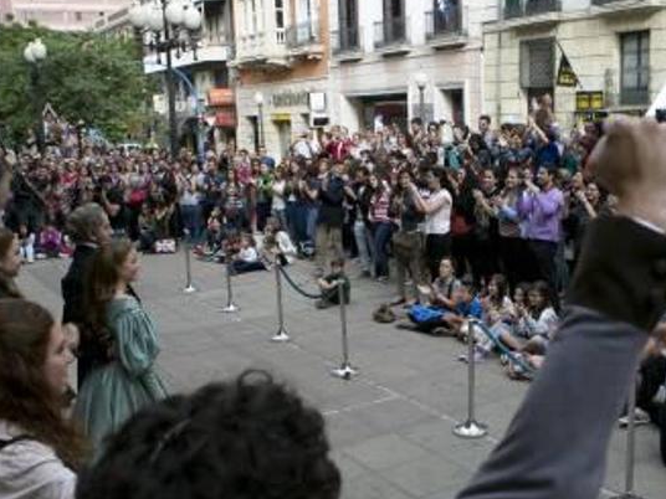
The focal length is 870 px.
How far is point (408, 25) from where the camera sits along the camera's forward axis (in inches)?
1126

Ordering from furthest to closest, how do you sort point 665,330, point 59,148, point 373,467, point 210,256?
1. point 59,148
2. point 210,256
3. point 373,467
4. point 665,330

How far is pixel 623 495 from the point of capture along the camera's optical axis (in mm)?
5538

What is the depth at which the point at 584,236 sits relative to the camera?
1052mm

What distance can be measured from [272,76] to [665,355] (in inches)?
1299

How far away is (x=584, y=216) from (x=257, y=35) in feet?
99.1

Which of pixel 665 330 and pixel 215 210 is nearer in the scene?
pixel 665 330

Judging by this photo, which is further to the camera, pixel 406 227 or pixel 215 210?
pixel 215 210

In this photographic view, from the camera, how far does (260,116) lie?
3861 centimetres

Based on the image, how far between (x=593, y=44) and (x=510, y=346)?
1495 cm

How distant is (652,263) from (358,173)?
13.7 metres

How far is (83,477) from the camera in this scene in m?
1.28

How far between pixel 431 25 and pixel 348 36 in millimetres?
5448

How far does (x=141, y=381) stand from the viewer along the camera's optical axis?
4490 millimetres

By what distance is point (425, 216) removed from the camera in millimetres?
11854

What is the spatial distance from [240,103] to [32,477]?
4022 centimetres

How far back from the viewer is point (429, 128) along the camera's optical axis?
16.9m

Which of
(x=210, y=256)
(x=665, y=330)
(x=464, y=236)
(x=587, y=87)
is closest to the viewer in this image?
(x=665, y=330)

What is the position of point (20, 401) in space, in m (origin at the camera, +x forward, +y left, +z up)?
(2.42, 0.86, -0.42)

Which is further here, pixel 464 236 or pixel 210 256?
pixel 210 256

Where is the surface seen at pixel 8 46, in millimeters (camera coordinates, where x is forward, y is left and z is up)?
(49802, 18086, 11323)

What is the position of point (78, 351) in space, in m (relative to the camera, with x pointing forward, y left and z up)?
(4.65, 1.34, -0.54)

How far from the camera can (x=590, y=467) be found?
1.01m
